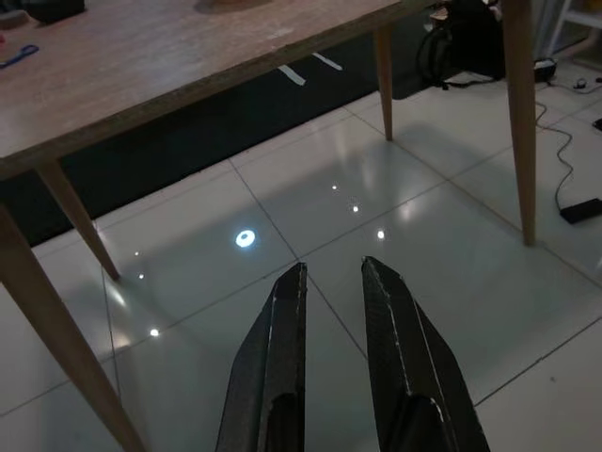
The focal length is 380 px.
In this picture, how far from the camera is the surface at <292, 38> in centimeters? A rough figure will do. Answer in JSON.
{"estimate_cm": 41}
In this picture, how far from the camera is the surface at <18, 160> in centimeters? A rough figure will do. Answer in JSON.
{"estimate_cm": 36}
In this picture, how far from the camera is the surface at <510, 314> in centimeters? A rough figure will do. Answer in JSON.
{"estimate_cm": 91}
In this picture, how far from the camera is the surface at <521, 328> in centimeters? A rough figure will do. Answer in JSON.
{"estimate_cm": 88}
In this picture, how far from the camera is the surface at <304, 19> in centimeters? A rough figure will do. Answer in JSON.
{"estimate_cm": 44}
